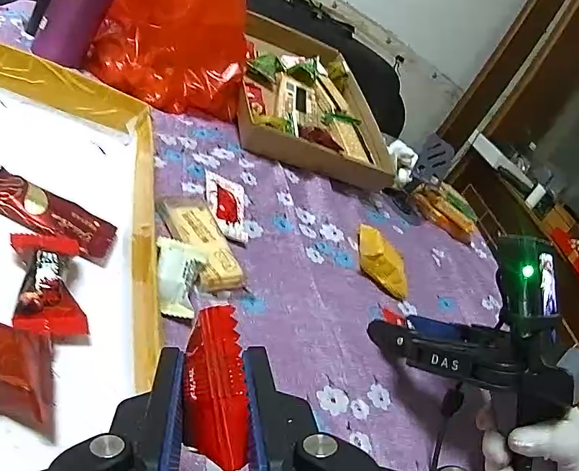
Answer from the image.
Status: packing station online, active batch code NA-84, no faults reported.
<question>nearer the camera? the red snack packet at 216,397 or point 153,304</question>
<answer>The red snack packet at 216,397.</answer>
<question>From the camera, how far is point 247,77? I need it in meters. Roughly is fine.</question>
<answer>0.57 m.</answer>
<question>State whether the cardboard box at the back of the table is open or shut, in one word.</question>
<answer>Open</answer>
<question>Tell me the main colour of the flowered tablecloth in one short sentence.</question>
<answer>The tablecloth is mainly purple.</answer>
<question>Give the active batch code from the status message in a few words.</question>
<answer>Batch code NA-84</answer>
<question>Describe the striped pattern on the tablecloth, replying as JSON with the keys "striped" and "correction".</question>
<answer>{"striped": false, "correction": "The tablecloth has a floral pattern, not stripes."}</answer>
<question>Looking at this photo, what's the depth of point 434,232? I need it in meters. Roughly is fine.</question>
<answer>0.66 m.</answer>
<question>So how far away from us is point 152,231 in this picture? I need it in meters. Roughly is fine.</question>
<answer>0.23 m.</answer>
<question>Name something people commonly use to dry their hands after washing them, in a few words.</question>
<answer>A hand towel</answer>
